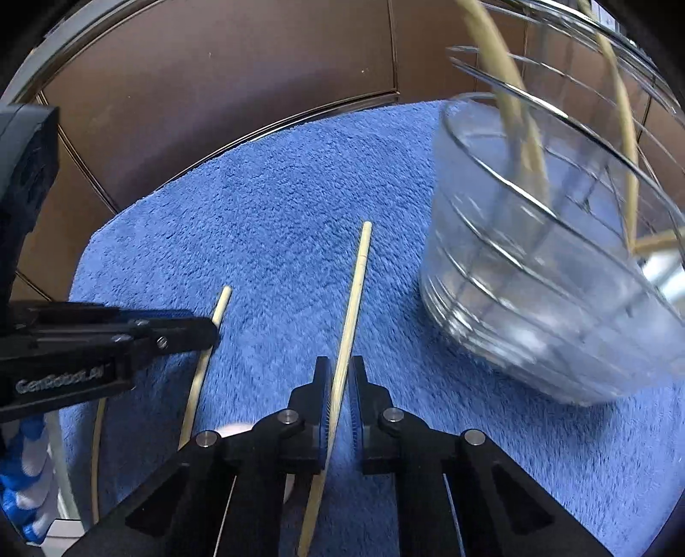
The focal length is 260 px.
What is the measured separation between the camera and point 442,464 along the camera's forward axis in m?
0.062

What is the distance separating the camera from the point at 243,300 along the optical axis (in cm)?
14.5

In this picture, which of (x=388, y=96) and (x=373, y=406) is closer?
(x=373, y=406)

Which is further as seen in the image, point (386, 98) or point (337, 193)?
point (386, 98)

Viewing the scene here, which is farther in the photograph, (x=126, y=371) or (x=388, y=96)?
(x=388, y=96)

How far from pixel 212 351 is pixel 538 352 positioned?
6.12 inches

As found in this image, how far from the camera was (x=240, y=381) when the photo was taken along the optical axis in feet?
0.399

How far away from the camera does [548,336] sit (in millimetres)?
68

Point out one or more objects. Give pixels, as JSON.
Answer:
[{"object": "clear ribbed plastic container", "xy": [535, 278]}]

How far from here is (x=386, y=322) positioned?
0.423 ft

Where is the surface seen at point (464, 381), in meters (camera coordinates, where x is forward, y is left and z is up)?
(0.109, -0.059, -0.039)

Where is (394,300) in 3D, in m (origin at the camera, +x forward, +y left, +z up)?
(0.135, -0.029, -0.001)

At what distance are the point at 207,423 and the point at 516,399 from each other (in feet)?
0.507

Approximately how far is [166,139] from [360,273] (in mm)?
376

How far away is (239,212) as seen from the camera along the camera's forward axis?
0.608ft

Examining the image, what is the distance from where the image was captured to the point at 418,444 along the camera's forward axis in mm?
67

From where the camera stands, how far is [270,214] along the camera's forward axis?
0.179m

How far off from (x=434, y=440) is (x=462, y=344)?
55 millimetres
